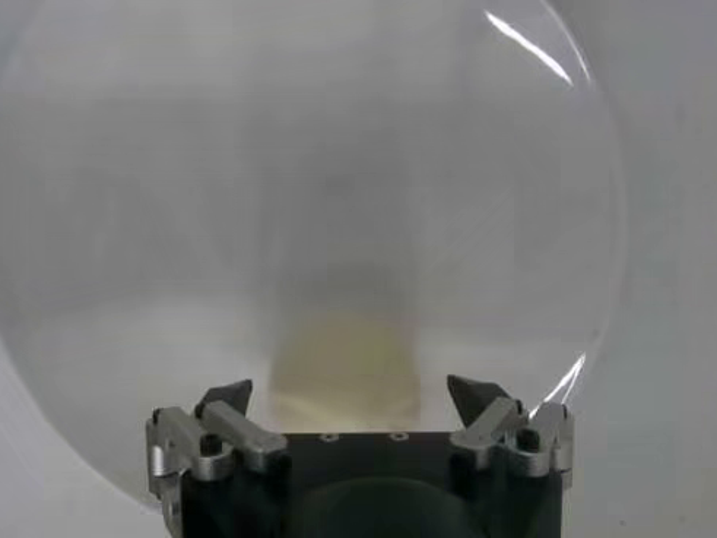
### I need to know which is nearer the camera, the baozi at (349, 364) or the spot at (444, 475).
The spot at (444, 475)

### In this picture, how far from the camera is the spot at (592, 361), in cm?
Roughly 29.0 centimeters

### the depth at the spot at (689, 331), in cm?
Roughly 30.7 centimeters

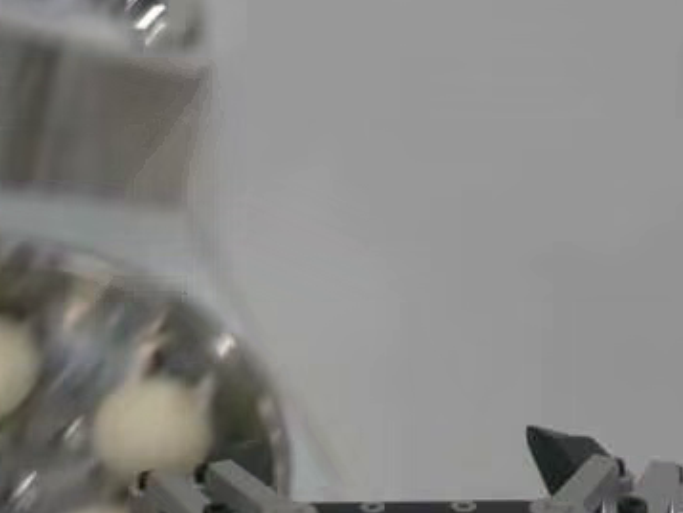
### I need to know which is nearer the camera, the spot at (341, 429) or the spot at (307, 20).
The spot at (341, 429)

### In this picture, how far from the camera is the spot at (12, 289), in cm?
Roughly 44.7 centimeters

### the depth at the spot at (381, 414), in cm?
Roughly 61.2 centimeters

